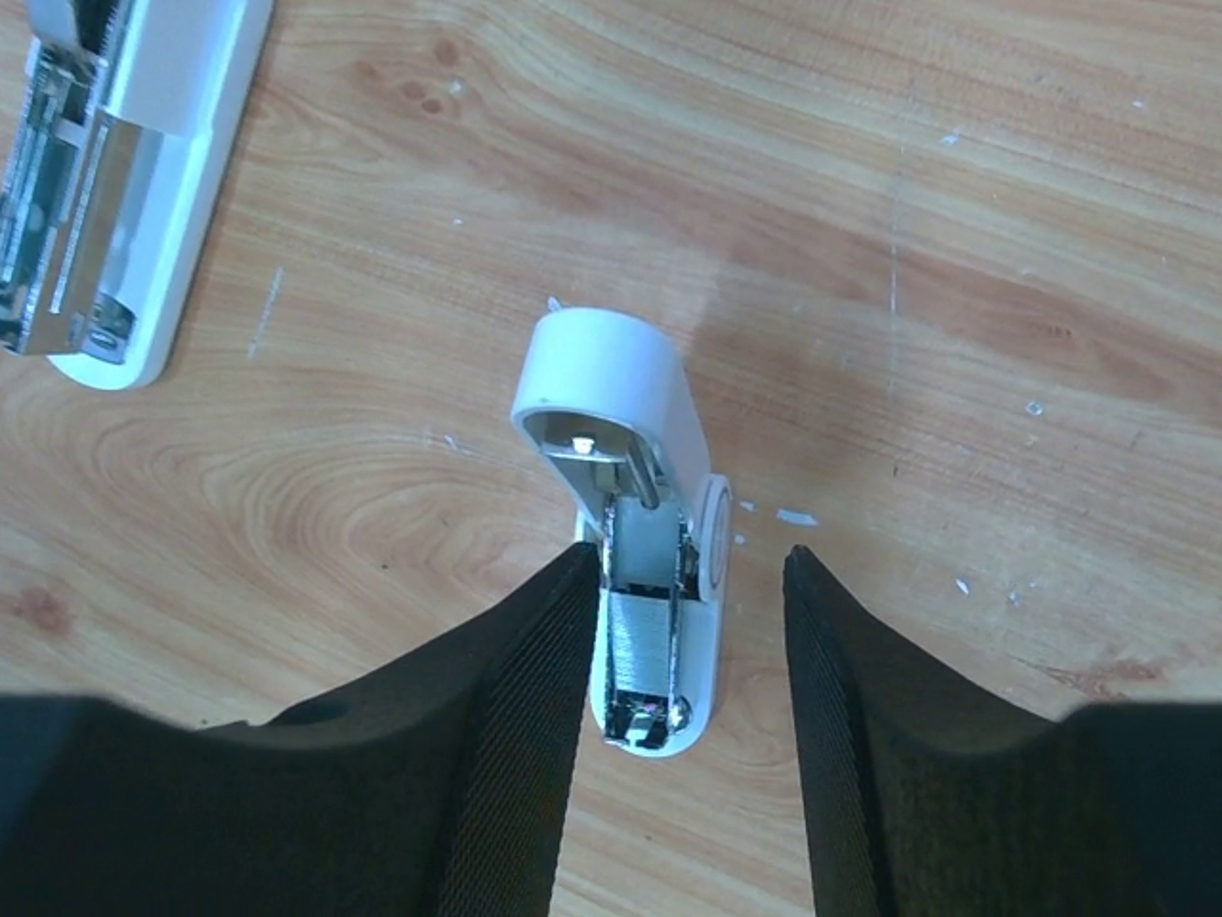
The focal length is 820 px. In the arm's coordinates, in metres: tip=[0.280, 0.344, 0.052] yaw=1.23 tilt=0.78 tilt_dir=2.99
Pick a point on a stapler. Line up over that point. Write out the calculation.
Stapler: pixel (142, 65)
Spot straight below the gripper: (700, 549)
Gap right in the picture ≈ -0.111 m
Gap up in the picture ≈ 0.093 m
Picture right, in the arm's axes = (cos(yaw), sin(yaw)) = (cos(1.23), sin(1.23)) = (0.334, 0.942)
Picture up, in the arm's axes = (-sin(yaw), cos(yaw)) = (-0.942, 0.334)
Move = gap right * picture right + gap up * picture up = -0.111 * (0.334, 0.942) + 0.093 * (-0.942, 0.334) = (-0.125, -0.073) m
Target = tip + move = (0.280, 0.344) + (-0.125, -0.073) = (0.155, 0.271) m
Distance to move = sqrt((-0.125)^2 + (-0.073)^2) = 0.145 m
Lined up to begin with (within 0.02 m)? 0.145 >= 0.02, so no
